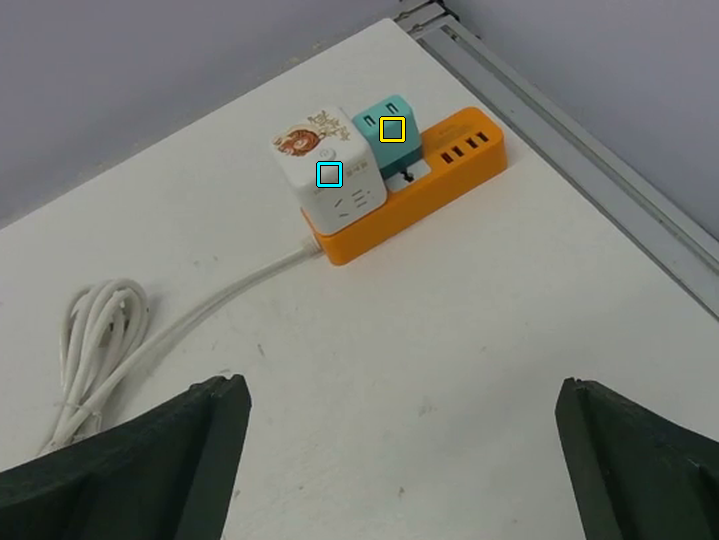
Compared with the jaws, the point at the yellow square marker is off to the left.
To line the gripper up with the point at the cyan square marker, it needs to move 0.05 m left.
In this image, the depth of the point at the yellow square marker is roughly 0.40 m.
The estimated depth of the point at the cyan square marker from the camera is 0.37 m.
